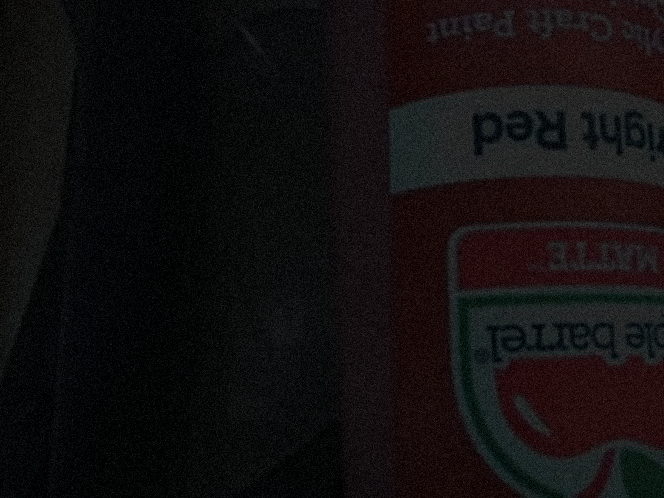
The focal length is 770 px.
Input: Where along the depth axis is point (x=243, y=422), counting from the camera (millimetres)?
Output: About 206mm.
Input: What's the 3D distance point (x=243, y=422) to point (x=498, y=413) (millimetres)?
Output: About 148mm.
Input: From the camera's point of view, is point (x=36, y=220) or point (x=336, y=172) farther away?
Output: Point (x=36, y=220).
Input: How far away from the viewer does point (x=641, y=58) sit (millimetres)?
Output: About 76mm.
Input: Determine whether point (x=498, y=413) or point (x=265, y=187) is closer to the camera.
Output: Point (x=498, y=413).
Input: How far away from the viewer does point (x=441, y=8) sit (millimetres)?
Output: About 78mm.
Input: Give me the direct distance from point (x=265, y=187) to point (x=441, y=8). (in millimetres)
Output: About 138mm.
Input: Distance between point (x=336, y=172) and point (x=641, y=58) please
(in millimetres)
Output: About 34mm.
